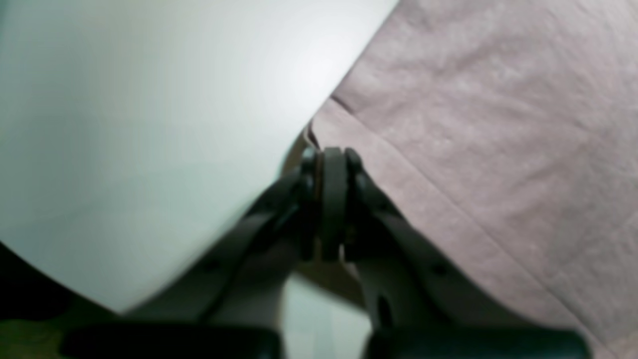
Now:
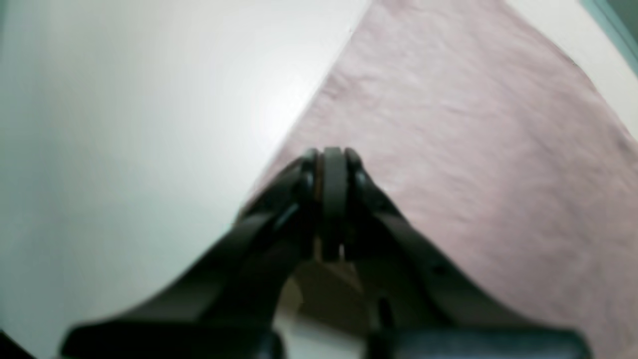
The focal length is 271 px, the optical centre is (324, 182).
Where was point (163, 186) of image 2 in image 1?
[205, 69]
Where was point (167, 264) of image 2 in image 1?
[208, 165]
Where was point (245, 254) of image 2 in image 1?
on the gripper
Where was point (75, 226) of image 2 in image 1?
[96, 102]
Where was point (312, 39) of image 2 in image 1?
out of view
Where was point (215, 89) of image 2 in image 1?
out of view
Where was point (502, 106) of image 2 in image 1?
[605, 39]
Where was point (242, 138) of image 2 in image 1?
[303, 24]
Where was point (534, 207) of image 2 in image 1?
[622, 163]
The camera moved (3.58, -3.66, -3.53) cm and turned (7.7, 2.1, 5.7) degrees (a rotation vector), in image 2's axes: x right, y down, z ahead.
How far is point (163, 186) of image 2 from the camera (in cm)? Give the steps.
Match in image 1: (205, 69)
Lens distortion: small
Corrected for the turn = (205, 69) rotated by (-7.7, -2.1, -5.7) degrees = (190, 120)
Disparity in y = 120 − 186 = -66 px
Pixels from centre = 120 − 182 = -62 px
Depth = (focal length × move down − pixels from centre × move ahead) / disparity = (271 × (-3.66) − (-62) × (-3.53)) / (-66) = (-991.86 − 218.86) / (-66) = -1210.72 / (-66) = 18.3 cm
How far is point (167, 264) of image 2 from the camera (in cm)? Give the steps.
Match in image 1: (208, 165)
Lens distortion: small
Corrected for the turn = (208, 165) rotated by (-7.7, -2.1, -5.7) degrees = (196, 214)
Disparity in y = 214 − 264 = -50 px
Pixels from centre = 214 − 182 = 32 px
Depth = (focal length × move down − pixels from centre × move ahead) / disparity = (271 × (-3.66) − 32 × (-3.53)) / (-50) = (-991.86 − (-112.96)) / (-50) = -878.9 / (-50) = 17.6 cm
